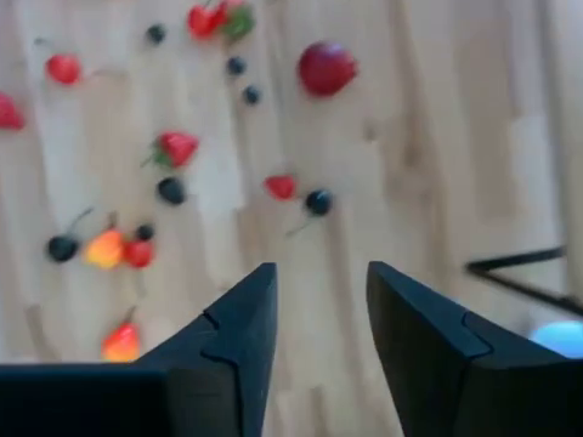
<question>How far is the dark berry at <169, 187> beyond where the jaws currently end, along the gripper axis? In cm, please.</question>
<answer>24.8 cm.</answer>
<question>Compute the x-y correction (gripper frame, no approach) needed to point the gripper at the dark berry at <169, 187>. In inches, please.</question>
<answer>Left by 4.8 in / down by 1.7 in.</answer>
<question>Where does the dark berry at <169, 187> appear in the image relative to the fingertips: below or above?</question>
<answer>Above.</answer>
